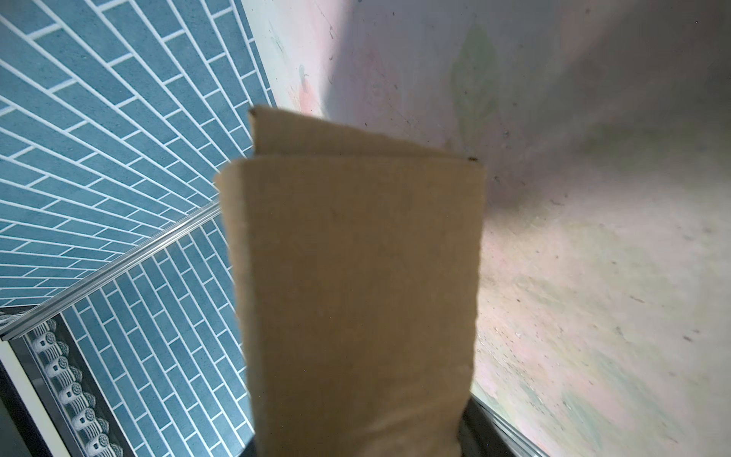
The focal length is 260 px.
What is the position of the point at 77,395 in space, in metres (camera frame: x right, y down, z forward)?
(-0.836, 0.413, 0.728)

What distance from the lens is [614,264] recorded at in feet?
0.353

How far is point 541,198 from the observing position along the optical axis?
4.72 inches

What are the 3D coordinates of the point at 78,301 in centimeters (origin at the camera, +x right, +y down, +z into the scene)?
(-88.7, 17.2, 77.5)

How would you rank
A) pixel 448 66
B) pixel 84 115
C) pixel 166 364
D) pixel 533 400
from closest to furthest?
pixel 448 66, pixel 533 400, pixel 84 115, pixel 166 364

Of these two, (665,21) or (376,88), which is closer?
(665,21)

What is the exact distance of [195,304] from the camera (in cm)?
80.9

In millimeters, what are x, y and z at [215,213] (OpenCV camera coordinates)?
(-516, -79, 851)

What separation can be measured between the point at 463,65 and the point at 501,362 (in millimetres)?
274

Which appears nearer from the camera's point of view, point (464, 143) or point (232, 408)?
point (464, 143)

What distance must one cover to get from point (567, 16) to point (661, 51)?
1.02 inches

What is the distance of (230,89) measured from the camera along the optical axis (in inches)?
21.22

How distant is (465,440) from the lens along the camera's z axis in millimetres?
64

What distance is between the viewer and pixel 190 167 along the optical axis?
0.653 m

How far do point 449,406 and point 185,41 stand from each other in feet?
1.911

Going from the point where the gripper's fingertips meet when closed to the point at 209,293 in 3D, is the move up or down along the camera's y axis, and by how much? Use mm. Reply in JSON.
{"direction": "down", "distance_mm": 112}

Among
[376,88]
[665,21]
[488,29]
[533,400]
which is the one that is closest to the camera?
[665,21]

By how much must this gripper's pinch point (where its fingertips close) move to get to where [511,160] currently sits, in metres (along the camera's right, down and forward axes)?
(0.068, -0.085, 0.028)

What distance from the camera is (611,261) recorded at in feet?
0.354

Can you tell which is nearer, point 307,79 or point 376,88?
point 376,88

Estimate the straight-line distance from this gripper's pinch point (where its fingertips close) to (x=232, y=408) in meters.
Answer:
0.912

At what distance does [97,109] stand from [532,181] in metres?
0.623

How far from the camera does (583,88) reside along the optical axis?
8.3 cm

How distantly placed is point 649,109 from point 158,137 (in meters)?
0.705

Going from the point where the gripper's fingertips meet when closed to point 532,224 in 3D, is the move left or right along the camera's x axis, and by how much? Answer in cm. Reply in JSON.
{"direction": "right", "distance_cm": 8.4}

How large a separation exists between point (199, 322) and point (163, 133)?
53.6cm

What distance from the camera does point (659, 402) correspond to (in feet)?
0.410
